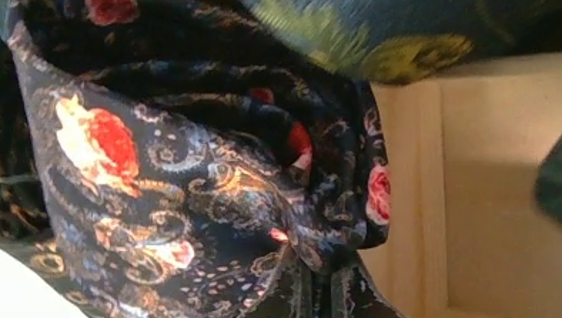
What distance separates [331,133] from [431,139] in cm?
6.1

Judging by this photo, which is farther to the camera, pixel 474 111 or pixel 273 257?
pixel 474 111

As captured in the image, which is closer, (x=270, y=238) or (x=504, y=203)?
(x=270, y=238)

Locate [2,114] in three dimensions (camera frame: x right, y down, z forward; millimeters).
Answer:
(-90, -14, 207)

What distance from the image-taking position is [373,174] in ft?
0.432

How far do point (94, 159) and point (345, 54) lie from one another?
55mm

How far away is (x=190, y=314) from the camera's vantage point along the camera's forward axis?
14.3cm

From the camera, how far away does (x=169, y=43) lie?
13.5cm

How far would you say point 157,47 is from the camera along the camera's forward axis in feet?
0.442

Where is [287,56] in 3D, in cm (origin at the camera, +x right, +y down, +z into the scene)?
(0.2, -2.2, 13.7)

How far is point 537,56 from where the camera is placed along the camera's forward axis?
5.09 inches

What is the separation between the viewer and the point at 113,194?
0.431ft

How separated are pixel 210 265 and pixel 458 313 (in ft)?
0.307

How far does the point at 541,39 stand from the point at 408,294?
0.084m

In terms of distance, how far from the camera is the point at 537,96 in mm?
167

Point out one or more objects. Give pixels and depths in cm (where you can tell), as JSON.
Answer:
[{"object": "rolled tie", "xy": [173, 173]}, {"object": "wooden tray", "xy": [514, 264], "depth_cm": 17.6}]

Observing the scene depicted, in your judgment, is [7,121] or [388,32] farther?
[7,121]

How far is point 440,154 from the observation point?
0.186m
